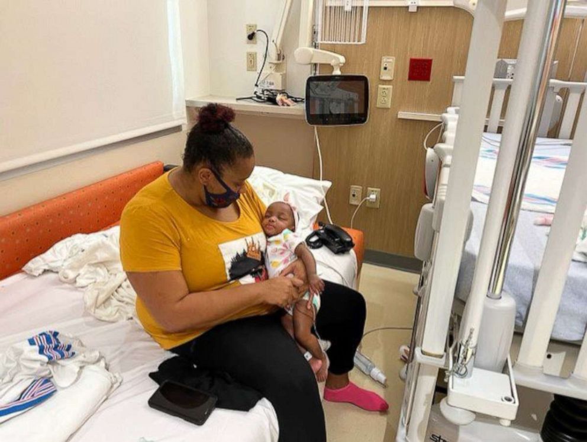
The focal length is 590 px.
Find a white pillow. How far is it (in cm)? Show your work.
Position in the image: (296, 191)
Edge pixels: (252, 173), (322, 208)
Size in the image = √((322 − 252)² + (208 − 173)²) = 78 px
True size ≈ 39.3 cm
Depth = focal length × true size ÷ size in the image = 590 × 39.3 ÷ 78 = 297.3 cm
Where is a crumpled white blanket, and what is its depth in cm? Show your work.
Position in the image: (91, 272)
Edge pixels: (55, 243), (134, 306)
Size in the image = √((134 − 55)² + (306 − 243)²) = 101 px
True size ≈ 40.4 cm
Depth = focal length × true size ÷ size in the image = 590 × 40.4 ÷ 101 = 236.0 cm
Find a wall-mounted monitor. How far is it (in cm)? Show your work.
Position in the image: (336, 100)
Edge pixels: (306, 101), (368, 98)
Size in the image = √((368 − 306)² + (101 − 98)²) = 62 px
True size ≈ 32.0 cm
Depth = focal length × true size ÷ size in the image = 590 × 32.0 ÷ 62 = 304.5 cm
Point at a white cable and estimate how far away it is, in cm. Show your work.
Position in the image: (322, 172)
Edge pixels: (315, 126), (331, 223)
Size in the image = √((331 − 315)² + (223 − 126)²) = 98 px
True size ≈ 57.5 cm
Depth = focal length × true size ÷ size in the image = 590 × 57.5 ÷ 98 = 346.2 cm
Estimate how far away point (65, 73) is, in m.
2.58
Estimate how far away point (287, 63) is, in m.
3.48
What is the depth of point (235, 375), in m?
1.90
